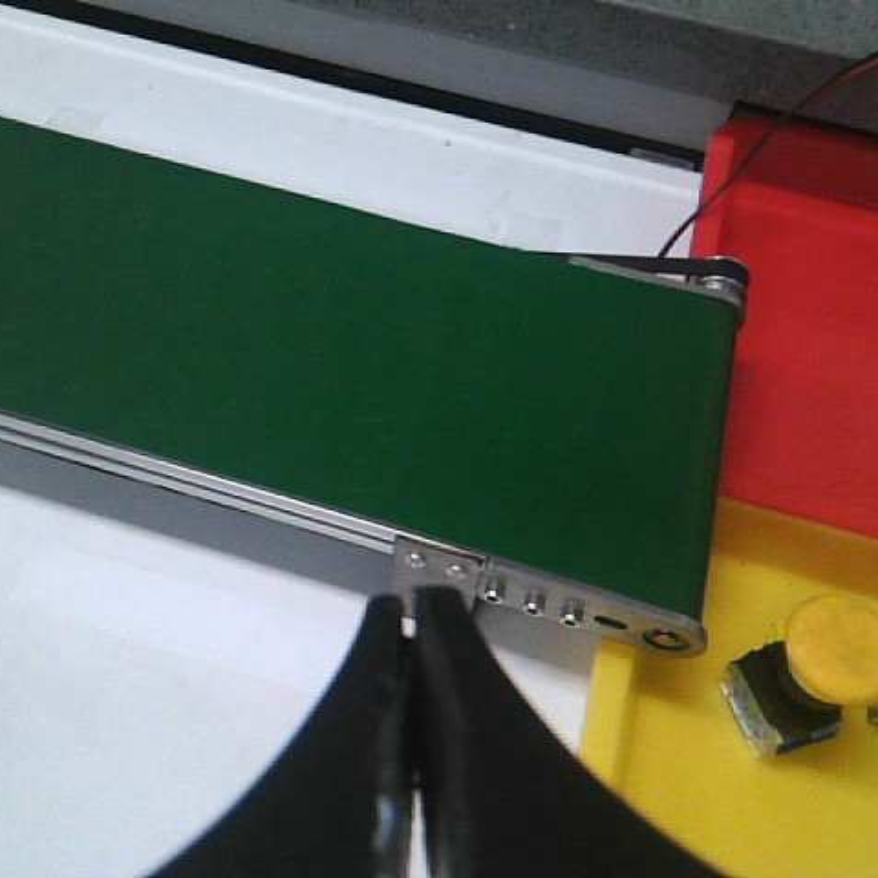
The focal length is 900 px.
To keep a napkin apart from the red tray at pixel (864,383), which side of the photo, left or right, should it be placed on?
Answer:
left
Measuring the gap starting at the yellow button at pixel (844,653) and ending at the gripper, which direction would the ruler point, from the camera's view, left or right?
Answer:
left
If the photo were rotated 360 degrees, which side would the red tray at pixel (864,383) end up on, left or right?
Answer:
right
